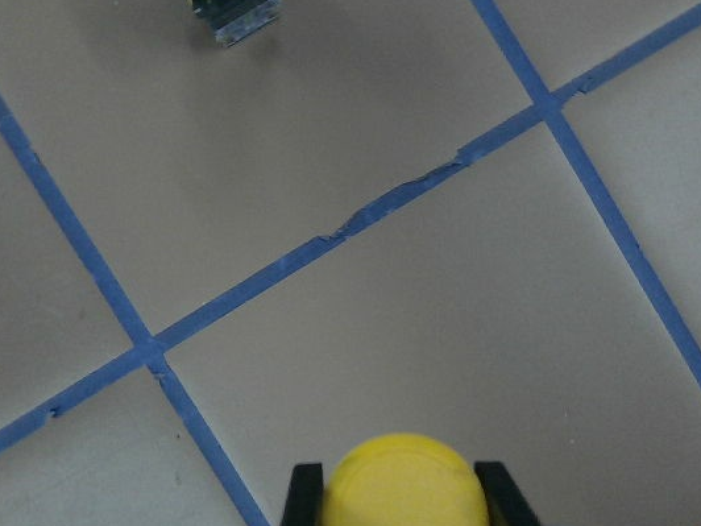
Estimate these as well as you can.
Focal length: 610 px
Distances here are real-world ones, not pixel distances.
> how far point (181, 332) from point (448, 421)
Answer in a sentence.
That's roughly 5.7in.
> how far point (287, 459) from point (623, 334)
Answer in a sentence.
That's roughly 7.4in.
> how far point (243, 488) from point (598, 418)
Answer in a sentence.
That's roughly 7.5in.
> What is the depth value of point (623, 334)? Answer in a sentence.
I'd say 12.6in.
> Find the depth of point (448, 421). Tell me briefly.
Roughly 12.5in.
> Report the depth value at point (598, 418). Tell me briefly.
About 12.6in from the camera.
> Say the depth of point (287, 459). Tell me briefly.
Close to 12.4in.
